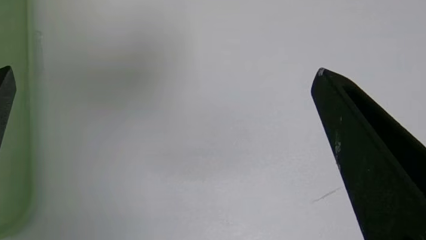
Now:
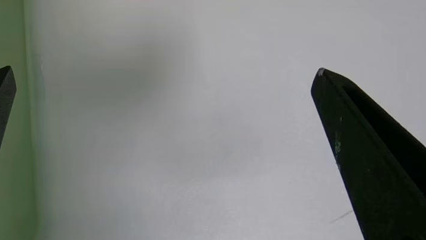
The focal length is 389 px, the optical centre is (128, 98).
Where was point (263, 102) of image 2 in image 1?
[252, 87]
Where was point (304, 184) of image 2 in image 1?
[288, 166]
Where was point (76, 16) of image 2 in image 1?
out of view
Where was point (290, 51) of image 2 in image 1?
[279, 39]
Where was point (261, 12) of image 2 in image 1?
[254, 2]
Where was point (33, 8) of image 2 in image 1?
out of view
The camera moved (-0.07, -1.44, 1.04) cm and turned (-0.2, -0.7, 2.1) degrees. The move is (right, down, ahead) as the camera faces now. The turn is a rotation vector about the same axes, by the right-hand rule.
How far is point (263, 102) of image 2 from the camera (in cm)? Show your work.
In image 1: (252, 87)
Lens distortion: small
Corrected for the turn = (252, 87) rotated by (0.2, 0.7, -2.1) degrees = (257, 81)
Parallax in y = 81 − 102 = -21 px
Pixels from centre = 81 − 98 = -17 px
Depth = (focal length × move down − pixels from centre × move ahead) / parallax = (389 × (-1.44) − (-17) × 1.04) / (-21) = (-560.16 − (-17.68)) / (-21) = -542.48 / (-21) = 25.8 cm
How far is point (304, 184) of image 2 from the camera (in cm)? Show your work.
In image 1: (288, 166)
Lens distortion: small
Corrected for the turn = (288, 166) rotated by (0.2, 0.7, -2.1) degrees = (296, 159)
Parallax in y = 159 − 184 = -25 px
Pixels from centre = 159 − 98 = 61 px
Depth = (focal length × move down − pixels from centre × move ahead) / parallax = (389 × (-1.44) − 61 × 1.04) / (-25) = (-560.16 − 63.44) / (-25) = -623.6 / (-25) = 24.9 cm
